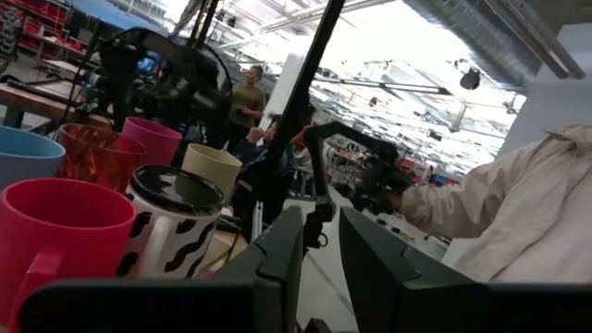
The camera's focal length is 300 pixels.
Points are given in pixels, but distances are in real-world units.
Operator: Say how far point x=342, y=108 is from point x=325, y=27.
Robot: 4.98 m
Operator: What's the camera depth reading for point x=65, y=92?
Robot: 1.84 m
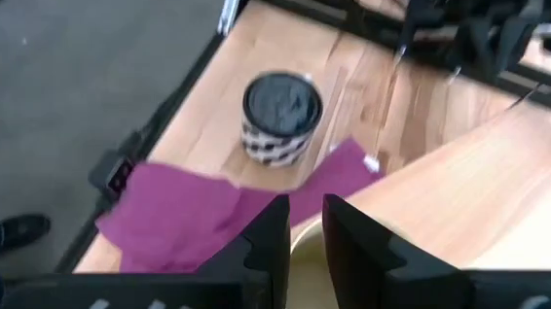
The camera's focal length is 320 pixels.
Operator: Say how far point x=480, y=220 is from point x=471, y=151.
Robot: 0.08 m
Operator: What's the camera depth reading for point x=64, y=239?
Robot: 1.15 m
